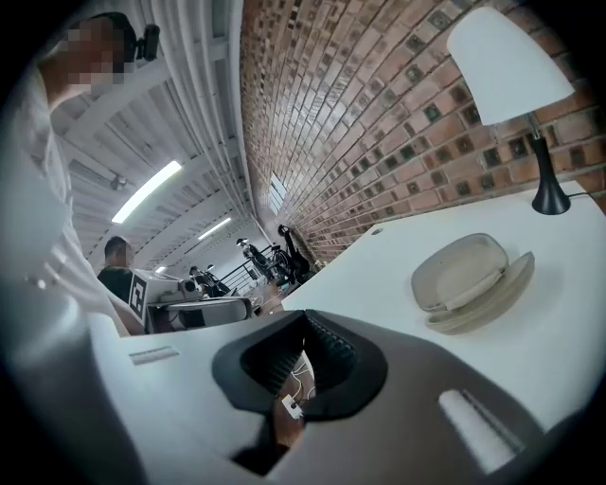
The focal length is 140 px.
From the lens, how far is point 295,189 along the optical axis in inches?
49.68

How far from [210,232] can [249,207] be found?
1369mm

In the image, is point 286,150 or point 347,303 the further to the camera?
point 286,150

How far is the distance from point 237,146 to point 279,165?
1.616 m

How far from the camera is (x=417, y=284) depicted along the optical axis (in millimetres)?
188

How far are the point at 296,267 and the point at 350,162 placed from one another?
1677 mm

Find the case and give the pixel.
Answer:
(469,279)

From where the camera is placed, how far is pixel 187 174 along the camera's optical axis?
186.5 centimetres

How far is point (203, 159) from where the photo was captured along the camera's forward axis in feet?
6.322

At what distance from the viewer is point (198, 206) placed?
3.198 metres

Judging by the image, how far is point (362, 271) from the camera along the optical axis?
0.407 meters

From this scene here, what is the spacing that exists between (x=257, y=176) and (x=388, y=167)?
2.162m

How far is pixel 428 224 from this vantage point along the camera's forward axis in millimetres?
368

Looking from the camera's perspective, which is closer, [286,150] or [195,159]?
[286,150]

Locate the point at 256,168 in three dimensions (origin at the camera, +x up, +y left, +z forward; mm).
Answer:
(1107, 736, 1917)

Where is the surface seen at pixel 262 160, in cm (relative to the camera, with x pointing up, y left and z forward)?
(96.6, 50.5, 150.8)

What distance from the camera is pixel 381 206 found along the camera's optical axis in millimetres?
613

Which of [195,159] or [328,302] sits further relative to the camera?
[195,159]
